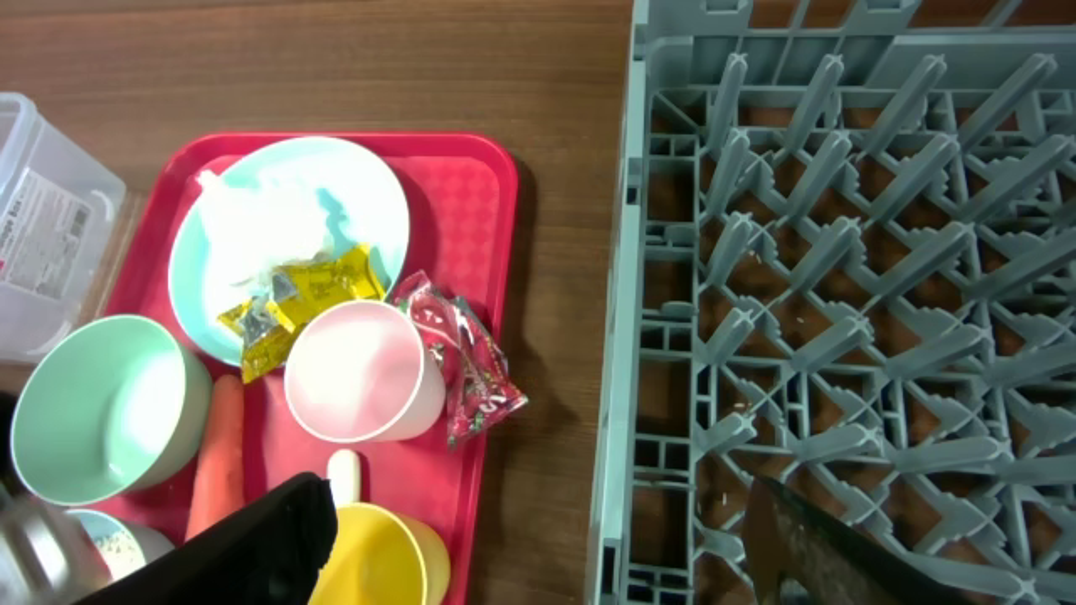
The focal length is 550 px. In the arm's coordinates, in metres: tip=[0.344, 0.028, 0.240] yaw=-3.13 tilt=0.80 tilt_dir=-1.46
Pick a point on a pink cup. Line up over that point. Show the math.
Pink cup: at (352, 370)
Going straight down, the gripper lands at: (574, 508)
Gap right in the picture ≈ -0.135 m
Gap up in the picture ≈ 0.078 m
Picture right, in the arm's axes = (cos(yaw), sin(yaw)) = (cos(-3.13), sin(-3.13)) = (-1.000, -0.012)
Picture up, in the arm's axes = (-sin(yaw), cos(yaw)) = (0.012, -1.000)
Move = gap right * picture right + gap up * picture up = -0.135 * (-1.000, -0.012) + 0.078 * (0.012, -1.000) = (0.136, -0.076) m
Target = tip + move = (0.344, 0.028) + (0.136, -0.076) = (0.480, -0.048) m
Distance to move = sqrt(0.136^2 + (-0.076)^2) = 0.156 m
Already lined up (within 0.02 m)? 0.156 >= 0.02, so no
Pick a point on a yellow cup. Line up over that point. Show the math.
Yellow cup: at (395, 555)
Going straight down, the gripper lands at: (574, 508)
Gap right in the picture ≈ -0.105 m
Gap up in the picture ≈ -0.028 m
Picture right, in the arm's axes = (cos(yaw), sin(yaw)) = (cos(-3.13), sin(-3.13)) = (-1.000, -0.012)
Picture up, in the arm's axes = (-sin(yaw), cos(yaw)) = (0.012, -1.000)
Move = gap right * picture right + gap up * picture up = -0.105 * (-1.000, -0.012) + (-0.028) * (0.012, -1.000) = (0.105, 0.029) m
Target = tip + move = (0.344, 0.028) + (0.105, 0.029) = (0.449, 0.057) m
Distance to move = sqrt(0.105^2 + 0.029^2) = 0.109 m
Already lined up (within 0.02 m)? 0.109 >= 0.02, so no
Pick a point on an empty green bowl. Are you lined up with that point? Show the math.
Empty green bowl: at (101, 412)
Going straight down, the gripper lands at: (574, 508)
Gap right in the picture ≈ -0.331 m
Gap up in the picture ≈ 0.058 m
Picture right, in the arm's axes = (cos(yaw), sin(yaw)) = (cos(-3.13), sin(-3.13)) = (-1.000, -0.012)
Picture up, in the arm's axes = (-sin(yaw), cos(yaw)) = (0.012, -1.000)
Move = gap right * picture right + gap up * picture up = -0.331 * (-1.000, -0.012) + 0.058 * (0.012, -1.000) = (0.332, -0.054) m
Target = tip + move = (0.344, 0.028) + (0.332, -0.054) = (0.676, -0.026) m
Distance to move = sqrt(0.332^2 + (-0.054)^2) = 0.336 m
Lined up (within 0.02 m)? 0.336 >= 0.02, so no
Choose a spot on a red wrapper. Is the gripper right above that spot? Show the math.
Red wrapper: at (463, 363)
Going straight down, the gripper lands at: (574, 508)
Gap right in the picture ≈ -0.064 m
Gap up in the picture ≈ 0.081 m
Picture right, in the arm's axes = (cos(yaw), sin(yaw)) = (cos(-3.13), sin(-3.13)) = (-1.000, -0.012)
Picture up, in the arm's axes = (-sin(yaw), cos(yaw)) = (0.012, -1.000)
Move = gap right * picture right + gap up * picture up = -0.064 * (-1.000, -0.012) + 0.081 * (0.012, -1.000) = (0.065, -0.080) m
Target = tip + move = (0.344, 0.028) + (0.065, -0.080) = (0.409, -0.052) m
Distance to move = sqrt(0.065^2 + (-0.080)^2) = 0.103 m
Lined up (within 0.02 m)? 0.103 >= 0.02, so no
